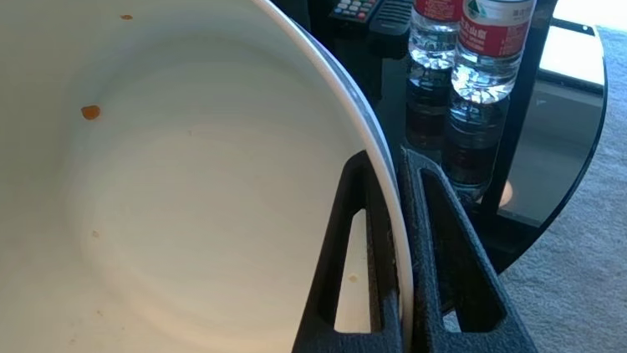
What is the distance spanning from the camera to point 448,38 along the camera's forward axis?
55.1 cm

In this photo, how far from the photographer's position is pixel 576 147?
19.69 inches

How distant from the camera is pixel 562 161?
19.30 inches

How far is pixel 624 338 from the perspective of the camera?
2.661 feet

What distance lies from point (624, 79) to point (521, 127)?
895 millimetres

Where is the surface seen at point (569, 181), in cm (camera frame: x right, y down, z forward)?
(23.3, 0.5, 47.3)

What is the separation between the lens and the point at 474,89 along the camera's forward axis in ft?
1.74

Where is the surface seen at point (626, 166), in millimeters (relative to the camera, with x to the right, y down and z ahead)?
(636, -19, 1048)

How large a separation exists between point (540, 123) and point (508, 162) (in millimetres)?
67

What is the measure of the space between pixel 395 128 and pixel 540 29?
0.24 meters

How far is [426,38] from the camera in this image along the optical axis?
0.56 meters

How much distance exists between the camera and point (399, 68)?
0.61 m

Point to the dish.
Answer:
[87,199]

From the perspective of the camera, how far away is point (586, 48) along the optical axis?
601 mm

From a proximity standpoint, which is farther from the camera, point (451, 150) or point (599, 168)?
point (599, 168)

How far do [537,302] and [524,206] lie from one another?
488 millimetres

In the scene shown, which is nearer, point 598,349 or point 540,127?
point 540,127

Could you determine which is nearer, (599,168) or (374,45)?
(374,45)
